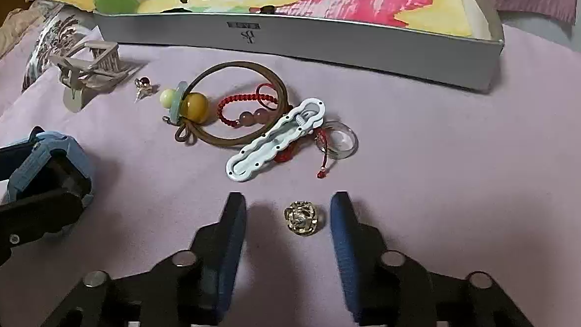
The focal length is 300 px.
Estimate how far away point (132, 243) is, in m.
0.121
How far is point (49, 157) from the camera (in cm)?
11.1
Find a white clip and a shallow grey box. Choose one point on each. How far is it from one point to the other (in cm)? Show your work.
White clip: pixel (305, 117), depth ~ 15.0 cm
Shallow grey box: pixel (461, 61), depth ~ 15.2 cm
Offset across the image ~ 9.8 cm
Depth offset = 15.2 - 15.0 = 0.2 cm
Total distance = sqrt(offset across the image**2 + depth offset**2) = sqrt(9.8**2 + 0.2**2) = 9.8 cm
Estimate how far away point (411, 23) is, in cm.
22.1
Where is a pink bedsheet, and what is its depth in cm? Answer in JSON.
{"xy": [541, 182], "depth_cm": 11.7}
